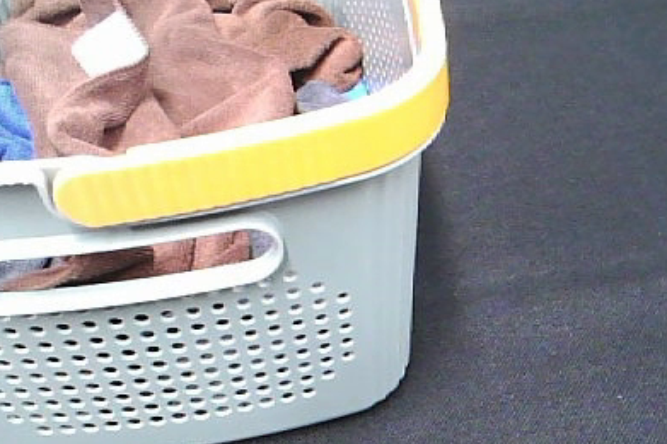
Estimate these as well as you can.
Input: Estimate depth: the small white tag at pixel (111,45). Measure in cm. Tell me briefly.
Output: Measured from the camera, the small white tag at pixel (111,45) is 45 cm away.
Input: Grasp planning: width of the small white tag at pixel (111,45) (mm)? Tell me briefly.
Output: The small white tag at pixel (111,45) measures 35 mm across.
